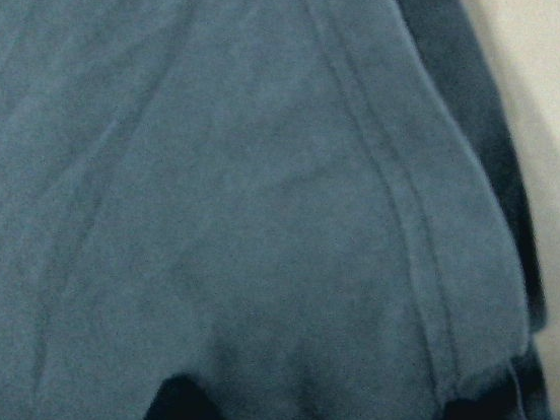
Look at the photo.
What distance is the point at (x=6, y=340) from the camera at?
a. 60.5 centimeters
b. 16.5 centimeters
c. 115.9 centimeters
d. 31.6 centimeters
b
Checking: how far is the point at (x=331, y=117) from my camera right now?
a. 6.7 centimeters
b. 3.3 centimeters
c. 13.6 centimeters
c
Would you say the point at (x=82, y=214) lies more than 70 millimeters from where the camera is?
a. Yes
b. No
a
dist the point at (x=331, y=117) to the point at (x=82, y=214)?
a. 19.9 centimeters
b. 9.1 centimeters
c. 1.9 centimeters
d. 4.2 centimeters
b
